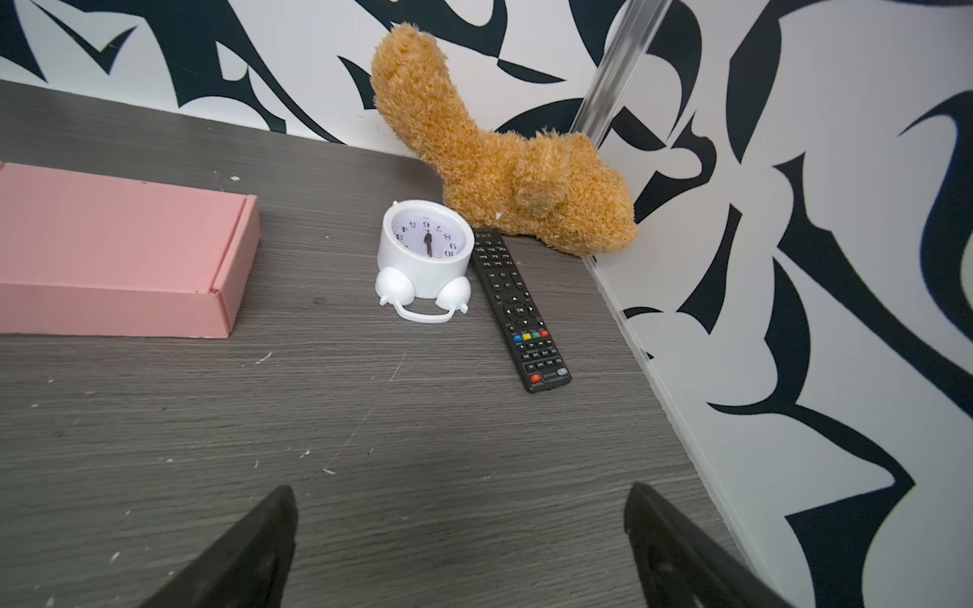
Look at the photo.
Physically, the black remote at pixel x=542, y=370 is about 0.18 m in length.
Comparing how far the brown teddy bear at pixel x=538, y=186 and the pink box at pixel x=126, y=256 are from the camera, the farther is the brown teddy bear.
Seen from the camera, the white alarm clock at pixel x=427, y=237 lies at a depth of 0.33 m.
